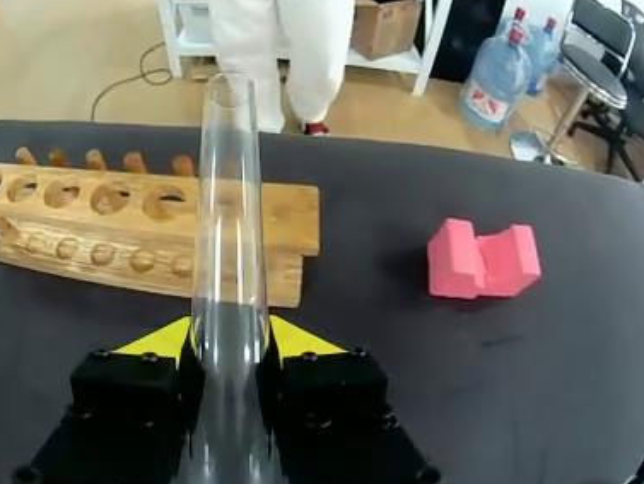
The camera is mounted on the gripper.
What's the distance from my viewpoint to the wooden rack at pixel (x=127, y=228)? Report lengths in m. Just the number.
0.15
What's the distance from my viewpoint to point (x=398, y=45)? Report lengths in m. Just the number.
1.41
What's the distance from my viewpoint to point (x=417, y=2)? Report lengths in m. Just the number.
1.25
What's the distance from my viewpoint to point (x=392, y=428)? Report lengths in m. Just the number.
0.07
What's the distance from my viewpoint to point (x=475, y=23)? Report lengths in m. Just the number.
1.35
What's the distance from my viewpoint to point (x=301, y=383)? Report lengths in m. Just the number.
0.08
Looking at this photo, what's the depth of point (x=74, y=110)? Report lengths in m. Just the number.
1.28
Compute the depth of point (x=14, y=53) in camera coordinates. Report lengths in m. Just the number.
1.42
